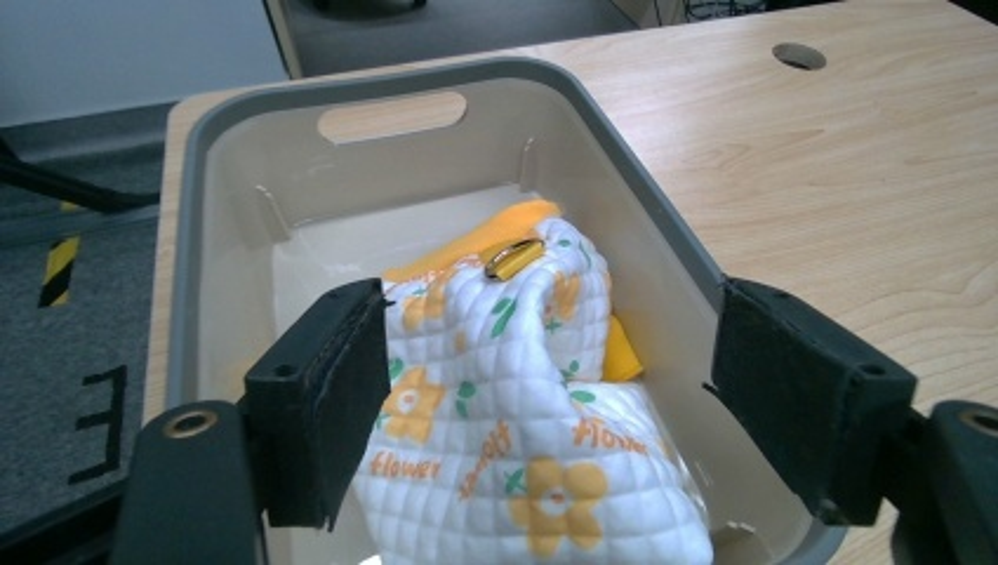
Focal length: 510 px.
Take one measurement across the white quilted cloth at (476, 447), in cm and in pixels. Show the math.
Physical size ≈ 12.0 cm
Opposite edges: (358, 492), (638, 386)
Apparent size = sqrt((638 - 358)^2 + (492 - 386)^2) = 299 px
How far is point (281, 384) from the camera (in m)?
0.07
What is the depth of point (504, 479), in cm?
14.7
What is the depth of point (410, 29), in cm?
147.4
